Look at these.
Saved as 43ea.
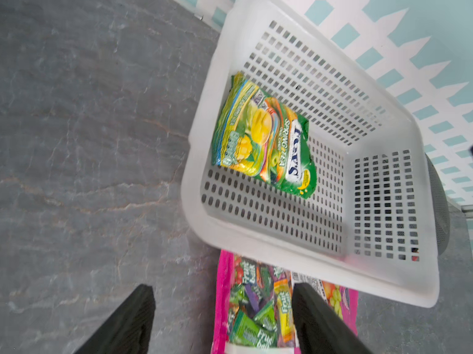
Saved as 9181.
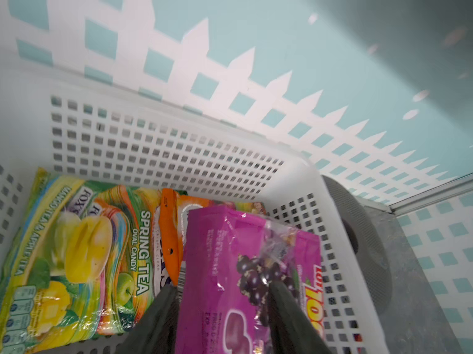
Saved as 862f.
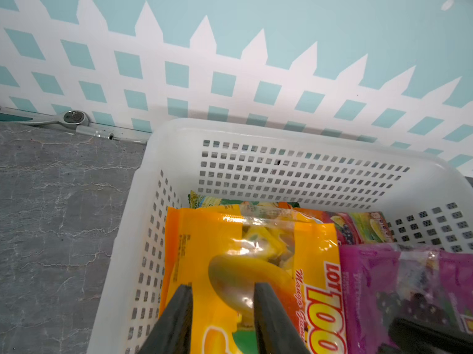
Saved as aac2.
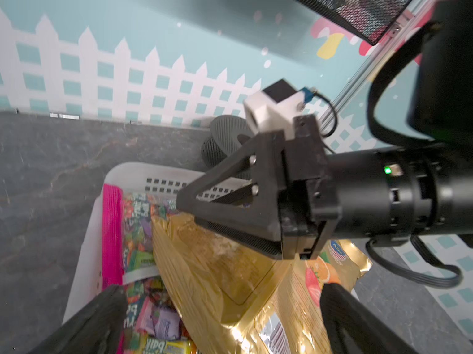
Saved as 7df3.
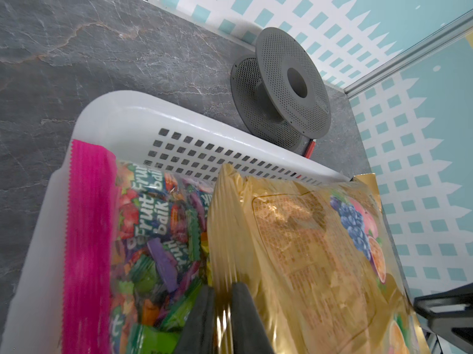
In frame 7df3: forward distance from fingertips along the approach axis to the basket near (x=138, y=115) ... 3.3 inches
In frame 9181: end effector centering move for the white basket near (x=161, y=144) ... 2.4 inches to the left; 0.9 inches up
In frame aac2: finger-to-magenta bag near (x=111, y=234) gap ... 6.4 inches
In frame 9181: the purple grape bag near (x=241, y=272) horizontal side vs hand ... Right
